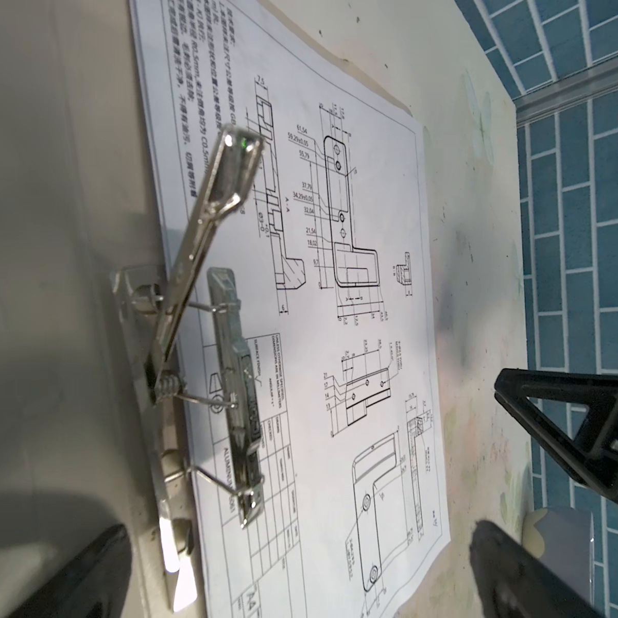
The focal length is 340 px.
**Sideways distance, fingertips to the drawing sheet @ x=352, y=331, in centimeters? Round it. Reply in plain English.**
Centering the tool tip on the drawing sheet @ x=352, y=331 calls for a sideways translation of 3 cm right.

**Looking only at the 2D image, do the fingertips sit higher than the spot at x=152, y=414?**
No.

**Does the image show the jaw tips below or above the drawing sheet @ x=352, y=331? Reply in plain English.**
In the image, the jaw tips are below the drawing sheet @ x=352, y=331.

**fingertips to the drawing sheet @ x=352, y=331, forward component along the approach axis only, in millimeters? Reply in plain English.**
Moving straight along its axis, the tool tip reaches the level of the drawing sheet @ x=352, y=331 after 110 mm.

